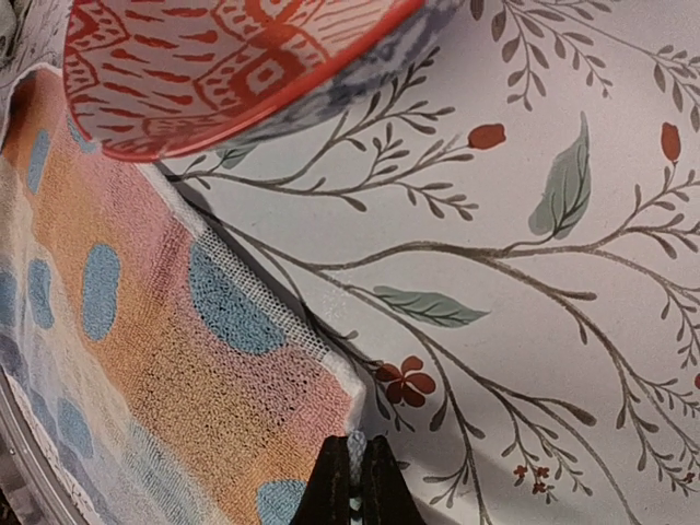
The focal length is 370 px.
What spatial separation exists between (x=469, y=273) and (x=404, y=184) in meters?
0.028

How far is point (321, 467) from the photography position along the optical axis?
7.5cm

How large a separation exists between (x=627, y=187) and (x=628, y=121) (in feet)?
0.056

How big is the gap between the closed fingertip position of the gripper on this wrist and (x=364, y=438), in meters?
0.004

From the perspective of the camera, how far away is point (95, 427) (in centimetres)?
16.6

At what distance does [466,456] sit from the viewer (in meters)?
0.092

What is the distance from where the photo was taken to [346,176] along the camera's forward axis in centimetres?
10.1

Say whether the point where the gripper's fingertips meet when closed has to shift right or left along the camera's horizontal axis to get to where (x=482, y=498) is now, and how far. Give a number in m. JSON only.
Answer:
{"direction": "right", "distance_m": 0.037}

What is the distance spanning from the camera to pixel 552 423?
82 millimetres

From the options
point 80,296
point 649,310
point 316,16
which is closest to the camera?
point 649,310

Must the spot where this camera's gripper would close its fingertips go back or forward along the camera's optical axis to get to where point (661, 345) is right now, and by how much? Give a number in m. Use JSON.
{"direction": "back", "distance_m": 0.023}

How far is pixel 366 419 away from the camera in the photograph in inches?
4.05

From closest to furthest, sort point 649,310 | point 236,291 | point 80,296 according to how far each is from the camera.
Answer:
1. point 649,310
2. point 236,291
3. point 80,296

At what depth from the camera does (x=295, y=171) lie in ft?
0.350

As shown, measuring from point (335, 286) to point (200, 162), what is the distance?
6.7 cm

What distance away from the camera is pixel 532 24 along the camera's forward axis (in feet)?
0.255

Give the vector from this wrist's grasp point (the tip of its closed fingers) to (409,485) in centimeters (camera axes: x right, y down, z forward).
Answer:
(1.6, 1.6, 0.5)

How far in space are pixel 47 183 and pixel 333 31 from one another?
203 millimetres

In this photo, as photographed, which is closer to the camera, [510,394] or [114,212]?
[510,394]

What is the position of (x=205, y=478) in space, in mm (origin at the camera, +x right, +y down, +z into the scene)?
(-61, 91, 129)

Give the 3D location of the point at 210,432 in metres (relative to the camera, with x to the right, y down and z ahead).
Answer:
(-0.054, 0.066, 0.125)

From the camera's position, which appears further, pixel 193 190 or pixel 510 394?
pixel 193 190

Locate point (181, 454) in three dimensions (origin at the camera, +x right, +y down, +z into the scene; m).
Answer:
(-0.073, 0.083, 0.134)

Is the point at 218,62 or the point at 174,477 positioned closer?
the point at 218,62

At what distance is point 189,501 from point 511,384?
14.8 centimetres

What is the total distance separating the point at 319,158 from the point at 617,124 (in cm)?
8.2

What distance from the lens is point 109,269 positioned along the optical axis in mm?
145
